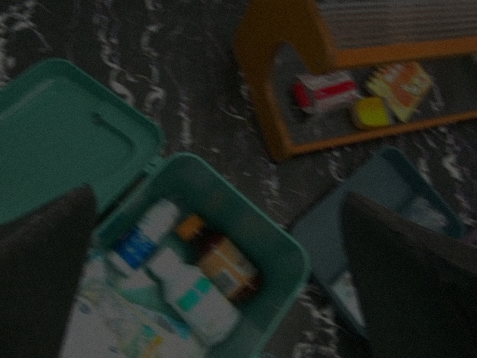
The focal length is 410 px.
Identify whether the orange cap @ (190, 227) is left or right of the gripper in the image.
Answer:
Left
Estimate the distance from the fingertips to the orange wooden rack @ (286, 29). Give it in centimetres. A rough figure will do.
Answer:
Approximately 33 centimetres
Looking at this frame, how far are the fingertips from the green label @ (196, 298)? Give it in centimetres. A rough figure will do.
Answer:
Approximately 27 centimetres
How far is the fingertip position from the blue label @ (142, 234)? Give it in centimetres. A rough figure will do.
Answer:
Approximately 28 centimetres
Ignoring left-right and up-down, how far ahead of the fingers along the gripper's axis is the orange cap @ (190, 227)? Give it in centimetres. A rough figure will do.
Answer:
Approximately 13 centimetres
